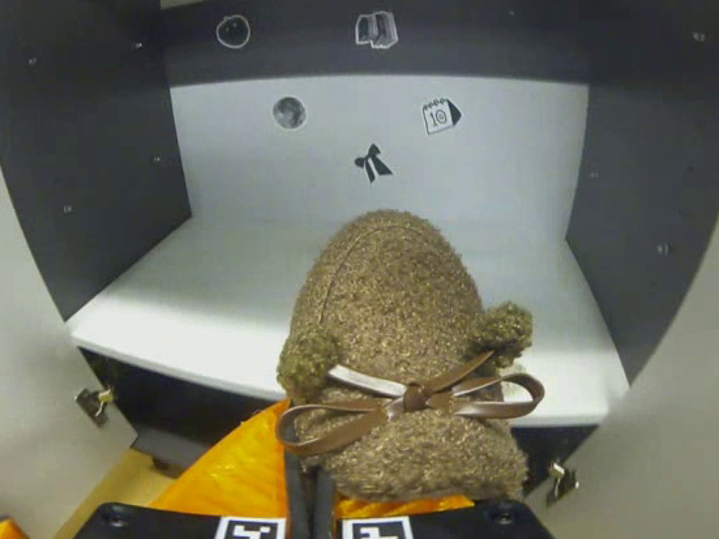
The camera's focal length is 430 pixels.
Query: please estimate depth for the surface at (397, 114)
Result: around 42.8 centimetres
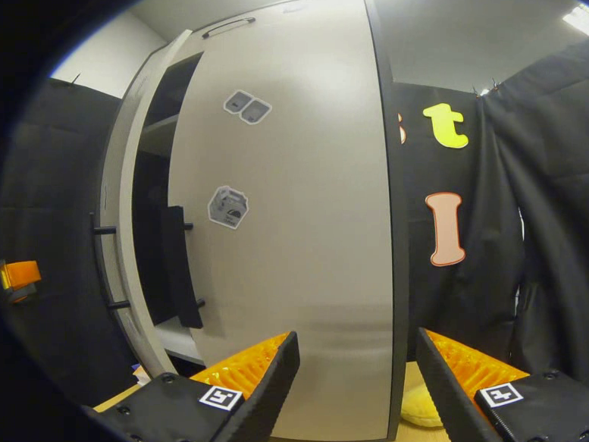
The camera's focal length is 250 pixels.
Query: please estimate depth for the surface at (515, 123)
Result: around 60.4 centimetres
